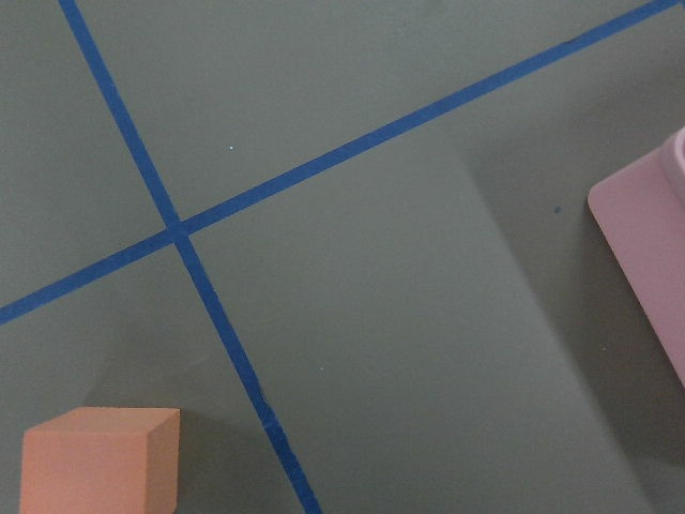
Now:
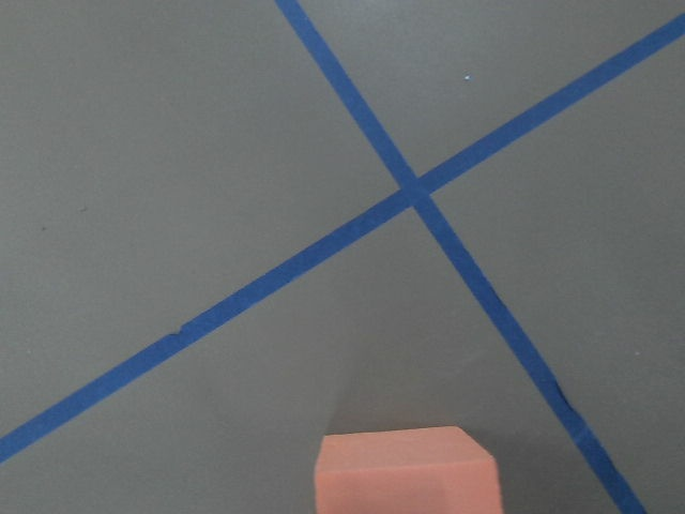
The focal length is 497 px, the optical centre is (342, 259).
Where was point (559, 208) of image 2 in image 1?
[283, 257]
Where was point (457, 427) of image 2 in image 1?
[178, 410]
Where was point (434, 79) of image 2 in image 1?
[205, 147]
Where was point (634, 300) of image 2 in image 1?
[326, 330]
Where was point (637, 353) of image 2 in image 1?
[321, 369]
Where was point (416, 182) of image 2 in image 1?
[179, 225]
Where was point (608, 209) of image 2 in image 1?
[319, 261]
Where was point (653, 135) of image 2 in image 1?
[363, 210]
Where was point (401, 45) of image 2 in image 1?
[185, 117]
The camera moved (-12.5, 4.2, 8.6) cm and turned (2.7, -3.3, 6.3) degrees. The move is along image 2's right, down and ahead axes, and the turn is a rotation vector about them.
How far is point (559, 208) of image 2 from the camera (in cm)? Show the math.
Same point in image 1: (283, 257)
Lens distortion: small
Without the rotation = (283, 257) rotated by (-2.7, 3.3, -6.3) degrees = (313, 285)
Disparity in x = 313 - 559 = -246 px
Pixels from centre = 313 - 342 = -29 px
Depth = (focal length * move right - pixels from centre * move ahead) / disparity = (497 * (-12.5) - (-29) * 8.6) / (-246) = (-6212.5 - (-249.4)) / (-246) = -5963.1 / (-246) = 24.2 cm
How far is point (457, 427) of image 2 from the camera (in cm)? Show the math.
Same point in image 1: (178, 410)
Lens distortion: small
Without the rotation = (178, 410) rotated by (-2.7, 3.3, -6.3) degrees = (225, 449)
Disparity in x = 225 - 457 = -232 px
Pixels from centre = 225 - 342 = -117 px
Depth = (focal length * move right - pixels from centre * move ahead) / disparity = (497 * (-12.5) - (-117) * 8.6) / (-232) = (-6212.5 - (-1006.2)) / (-232) = -5206.3 / (-232) = 22.4 cm
